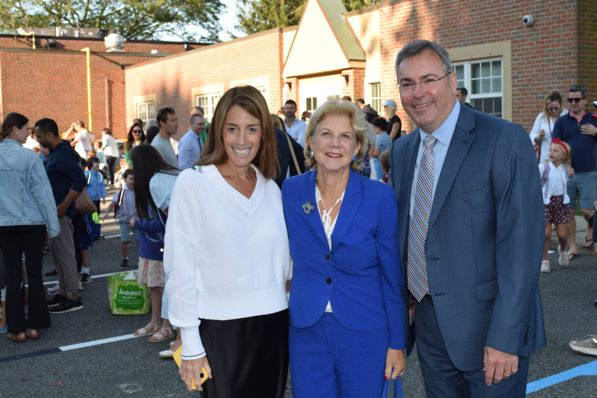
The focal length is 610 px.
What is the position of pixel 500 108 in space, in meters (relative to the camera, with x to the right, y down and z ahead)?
(4.31, -1.93, 12.78)

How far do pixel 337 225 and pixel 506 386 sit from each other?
0.96m

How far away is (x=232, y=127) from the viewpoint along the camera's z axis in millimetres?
2770

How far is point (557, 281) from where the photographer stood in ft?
24.0

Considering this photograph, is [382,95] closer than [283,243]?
No

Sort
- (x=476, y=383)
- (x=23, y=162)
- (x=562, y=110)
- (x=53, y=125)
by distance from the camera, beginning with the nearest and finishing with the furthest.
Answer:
(x=476, y=383), (x=23, y=162), (x=53, y=125), (x=562, y=110)

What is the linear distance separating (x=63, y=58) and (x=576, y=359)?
30656 mm

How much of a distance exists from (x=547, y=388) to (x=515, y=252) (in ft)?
8.26

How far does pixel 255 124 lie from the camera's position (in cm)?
278

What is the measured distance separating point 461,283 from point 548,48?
34.0 feet

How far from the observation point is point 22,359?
559 centimetres

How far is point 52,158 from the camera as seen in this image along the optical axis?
23.5 ft

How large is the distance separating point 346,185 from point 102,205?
1503 centimetres

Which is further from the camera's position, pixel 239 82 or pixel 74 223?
pixel 239 82

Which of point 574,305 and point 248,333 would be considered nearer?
point 248,333

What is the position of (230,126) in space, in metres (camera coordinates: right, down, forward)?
(-0.31, -0.33, 2.77)

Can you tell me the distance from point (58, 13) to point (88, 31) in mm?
9147

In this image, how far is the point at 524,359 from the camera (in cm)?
251

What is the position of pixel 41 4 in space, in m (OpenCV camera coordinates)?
(-18.30, -13.84, 44.06)

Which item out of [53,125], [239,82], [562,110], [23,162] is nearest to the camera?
[23,162]

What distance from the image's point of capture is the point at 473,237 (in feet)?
7.96

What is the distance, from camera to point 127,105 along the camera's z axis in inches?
1234

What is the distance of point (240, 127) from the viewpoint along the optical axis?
277cm
